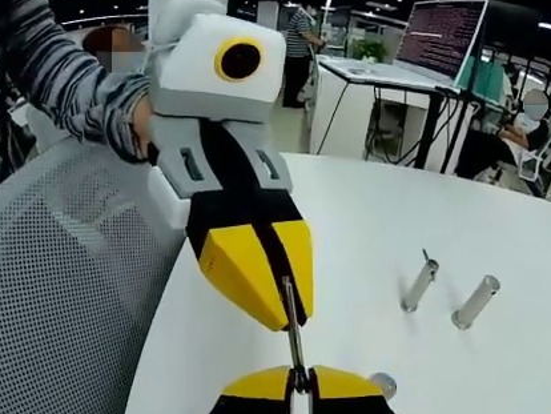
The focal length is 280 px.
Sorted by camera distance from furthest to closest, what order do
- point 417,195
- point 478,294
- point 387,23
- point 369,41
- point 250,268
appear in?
point 387,23 → point 369,41 → point 417,195 → point 478,294 → point 250,268

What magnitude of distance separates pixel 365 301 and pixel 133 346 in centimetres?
23.9

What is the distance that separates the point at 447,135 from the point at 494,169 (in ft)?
2.440

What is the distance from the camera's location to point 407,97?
173.5 centimetres

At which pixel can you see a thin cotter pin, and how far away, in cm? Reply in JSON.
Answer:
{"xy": [294, 324], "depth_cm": 10.7}

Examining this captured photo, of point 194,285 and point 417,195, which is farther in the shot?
point 417,195

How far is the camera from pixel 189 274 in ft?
0.922

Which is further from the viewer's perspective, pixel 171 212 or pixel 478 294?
pixel 478 294

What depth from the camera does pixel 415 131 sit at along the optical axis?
6.319 feet

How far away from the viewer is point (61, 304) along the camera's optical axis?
175 mm

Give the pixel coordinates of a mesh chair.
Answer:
[17,358]

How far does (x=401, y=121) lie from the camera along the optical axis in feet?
7.296

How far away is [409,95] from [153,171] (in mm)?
2034

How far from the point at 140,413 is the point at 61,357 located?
0.079 meters

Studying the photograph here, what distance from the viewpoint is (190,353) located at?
20.7 cm

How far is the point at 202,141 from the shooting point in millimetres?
155

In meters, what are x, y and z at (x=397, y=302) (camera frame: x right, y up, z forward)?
(0.125, -0.096, 0.258)

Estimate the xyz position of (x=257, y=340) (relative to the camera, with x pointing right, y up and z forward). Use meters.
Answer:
(-0.016, -0.113, 0.222)

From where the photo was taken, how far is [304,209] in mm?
385
